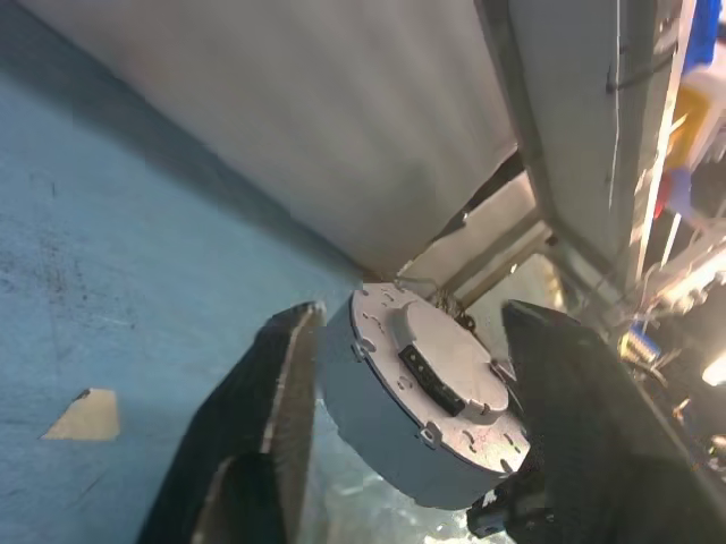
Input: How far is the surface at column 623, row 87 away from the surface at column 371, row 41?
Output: That's roughly 14.1 in.
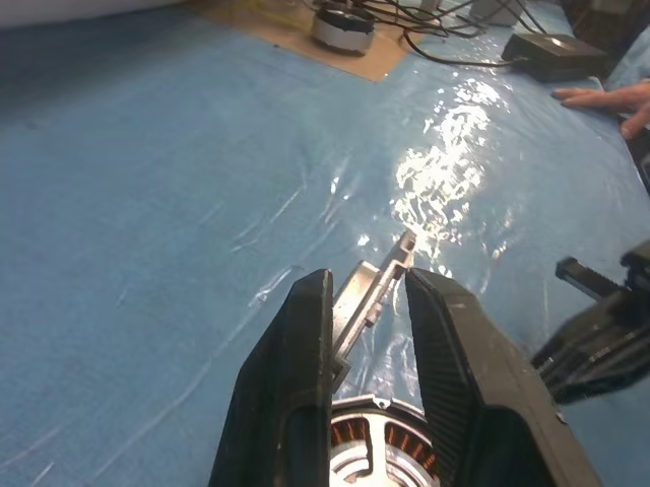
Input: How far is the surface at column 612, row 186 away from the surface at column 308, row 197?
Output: That's roughly 14.0 in.
